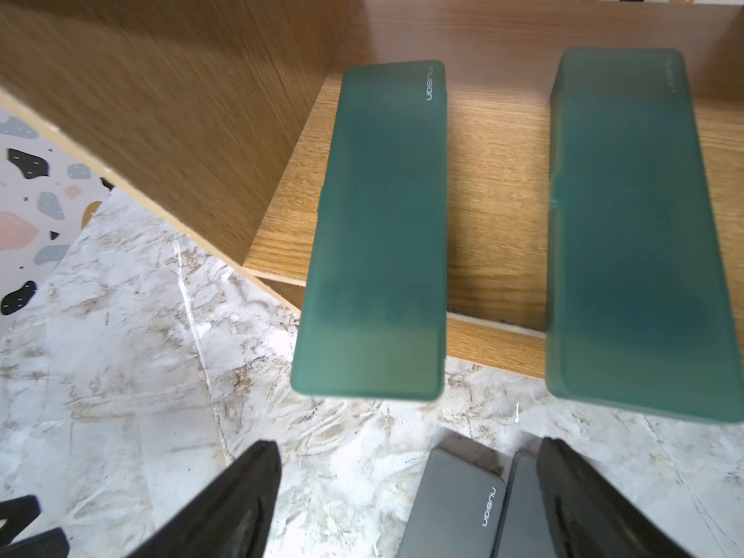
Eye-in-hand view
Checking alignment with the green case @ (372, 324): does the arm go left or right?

left

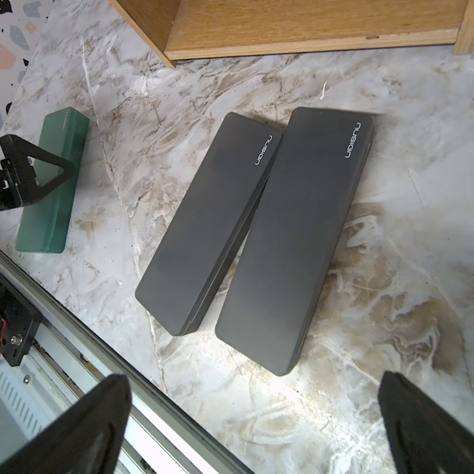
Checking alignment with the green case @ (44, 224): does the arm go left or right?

left

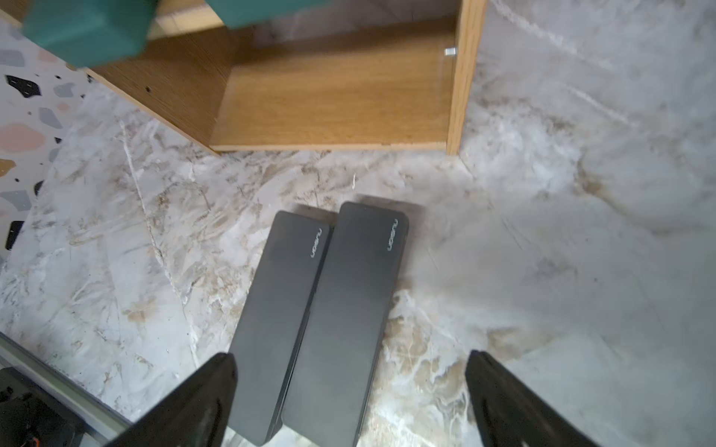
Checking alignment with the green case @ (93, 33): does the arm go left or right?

left

